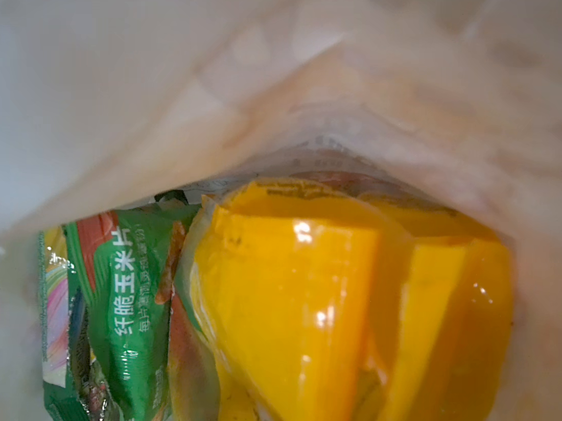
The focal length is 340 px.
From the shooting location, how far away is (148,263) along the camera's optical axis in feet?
0.493

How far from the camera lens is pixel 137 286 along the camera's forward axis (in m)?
0.146

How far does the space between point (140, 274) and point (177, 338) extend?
0.109 feet

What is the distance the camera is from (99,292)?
14.0cm

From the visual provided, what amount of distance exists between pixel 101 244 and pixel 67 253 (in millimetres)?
15

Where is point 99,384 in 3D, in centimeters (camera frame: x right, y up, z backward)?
(-8.6, -7.7, -14.7)

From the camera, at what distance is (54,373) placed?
14.2cm

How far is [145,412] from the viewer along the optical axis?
155 mm

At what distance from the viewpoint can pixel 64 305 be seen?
0.457 feet

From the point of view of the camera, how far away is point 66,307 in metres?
0.139

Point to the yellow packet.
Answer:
(285,307)

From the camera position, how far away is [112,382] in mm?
147

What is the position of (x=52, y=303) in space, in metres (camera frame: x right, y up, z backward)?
(-0.100, -0.038, -0.139)
